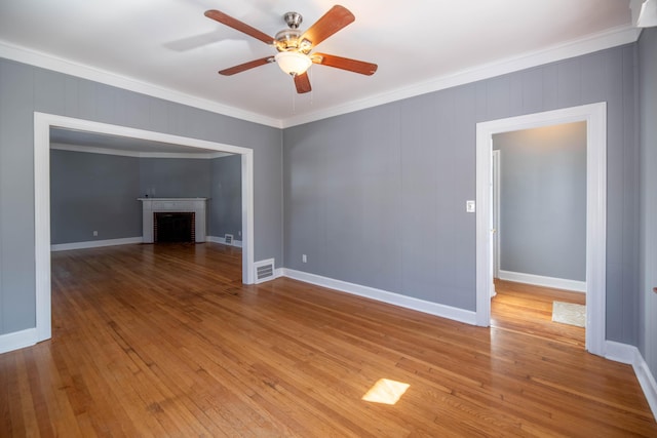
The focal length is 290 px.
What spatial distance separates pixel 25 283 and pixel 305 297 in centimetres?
279

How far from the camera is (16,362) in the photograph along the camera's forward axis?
7.70 ft

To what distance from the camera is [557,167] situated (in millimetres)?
4191

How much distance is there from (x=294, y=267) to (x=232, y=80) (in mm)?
2908

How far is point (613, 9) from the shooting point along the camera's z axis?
207 cm

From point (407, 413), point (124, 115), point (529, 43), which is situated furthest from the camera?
point (124, 115)

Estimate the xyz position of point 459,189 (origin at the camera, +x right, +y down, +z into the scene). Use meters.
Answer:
(1.41, -0.32, 3.15)

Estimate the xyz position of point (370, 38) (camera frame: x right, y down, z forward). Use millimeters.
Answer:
(345, -1498, 2424)

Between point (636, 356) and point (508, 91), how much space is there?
2.44 m

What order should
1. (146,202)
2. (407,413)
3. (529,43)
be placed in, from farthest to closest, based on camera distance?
(146,202), (529,43), (407,413)

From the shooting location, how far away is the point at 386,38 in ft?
7.97

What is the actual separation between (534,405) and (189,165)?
938cm

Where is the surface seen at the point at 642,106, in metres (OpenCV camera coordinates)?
(2.30, -0.83, 2.14)

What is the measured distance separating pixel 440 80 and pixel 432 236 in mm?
1724

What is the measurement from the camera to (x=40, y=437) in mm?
1613

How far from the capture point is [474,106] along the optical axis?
3.03 metres

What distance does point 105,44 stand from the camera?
252cm

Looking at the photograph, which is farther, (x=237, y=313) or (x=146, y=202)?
(x=146, y=202)

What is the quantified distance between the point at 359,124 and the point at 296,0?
2.13m

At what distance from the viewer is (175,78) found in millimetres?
3186

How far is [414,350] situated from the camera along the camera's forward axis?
2566 mm

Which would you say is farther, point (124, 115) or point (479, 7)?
point (124, 115)

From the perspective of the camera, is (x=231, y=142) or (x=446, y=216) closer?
(x=446, y=216)
